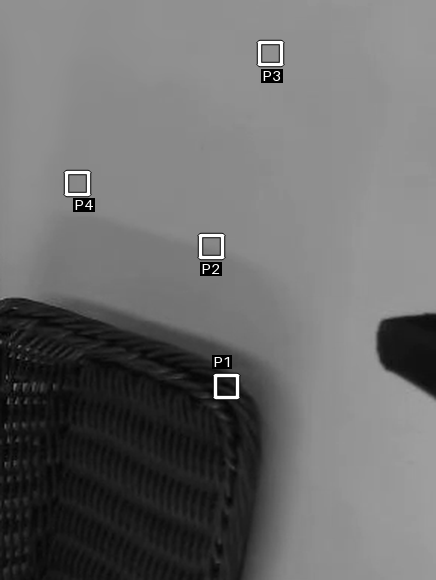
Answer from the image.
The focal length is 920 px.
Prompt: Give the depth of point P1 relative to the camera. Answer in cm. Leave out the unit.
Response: 42.2

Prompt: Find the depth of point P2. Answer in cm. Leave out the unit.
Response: 48.8

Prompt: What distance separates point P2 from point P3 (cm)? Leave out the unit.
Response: 10.3

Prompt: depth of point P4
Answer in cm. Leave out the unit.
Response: 55.1

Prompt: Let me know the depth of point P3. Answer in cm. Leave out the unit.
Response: 46.2

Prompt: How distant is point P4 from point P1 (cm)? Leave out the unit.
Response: 19.0

